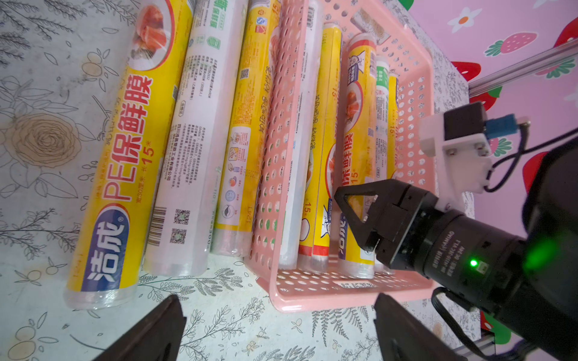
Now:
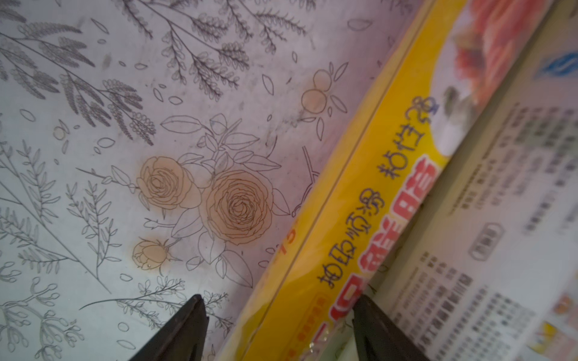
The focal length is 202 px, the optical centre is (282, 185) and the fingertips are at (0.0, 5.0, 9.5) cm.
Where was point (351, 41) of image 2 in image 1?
[108, 38]
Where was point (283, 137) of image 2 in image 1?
[74, 90]
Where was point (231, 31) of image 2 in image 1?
[8, 25]
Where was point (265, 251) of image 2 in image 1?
[82, 168]
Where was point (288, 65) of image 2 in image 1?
[64, 48]
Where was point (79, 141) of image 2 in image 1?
out of view
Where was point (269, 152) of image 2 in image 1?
[65, 100]
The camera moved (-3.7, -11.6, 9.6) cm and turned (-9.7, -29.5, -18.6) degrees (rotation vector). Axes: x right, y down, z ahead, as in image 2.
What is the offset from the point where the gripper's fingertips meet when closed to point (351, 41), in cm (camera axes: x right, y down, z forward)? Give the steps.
Same point in image 1: (108, 38)
Lens distortion: small
With the camera's turn undone = (108, 38) rotated by (9.7, 29.5, 18.6) degrees = (280, -13)
Parallax in x = 280 - 351 = -71 px
Pixels from centre = 280 - 282 = -2 px
Depth = (focal length * move right - pixels from centre * move ahead) / parallax = (202 * (-3.7) - (-2) * 9.6) / (-71) = (-747.4 - (-19.2)) / (-71) = -728.2 / (-71) = 10.3 cm
Right of the camera ~ 3.5 cm
Down from the camera ~ -6.9 cm
From the fingertips = (right, down, depth) - fingertips = (3.5, -6.9, 10.3) - (0.0, 5.0, 9.5) = (3.5, -11.9, 0.8) cm
Would the fingertips close on that exact spot? no
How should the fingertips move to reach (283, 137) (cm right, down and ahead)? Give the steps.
Same point in image 1: (74, 90)
Lens distortion: small
With the camera's turn undone = (74, 90) rotated by (9.7, 29.5, 18.6) degrees = (246, 40)
Parallax in y = 40 - 137 = -97 px
Pixels from centre = 40 - 185 = -145 px
Depth = (focal length * move down - pixels from centre * move ahead) / parallax = (202 * (-11.6) - (-145) * 9.6) / (-97) = (-2343.2 - (-1392)) / (-97) = -951.2 / (-97) = 9.8 cm
Right of the camera = (x - centre x) * depth / focal length = (283 - 282) * 9.8 / 202 = 0.0 cm
Down from the camera = (y - centre y) * depth / focal length = (137 - 185) * 9.8 / 202 = -2.3 cm
From the fingertips = (right, down, depth) - fingertips = (0.0, -2.3, 9.8) - (0.0, 5.0, 9.5) = (0.0, -7.3, 0.3) cm
Would the fingertips close on that exact spot? no
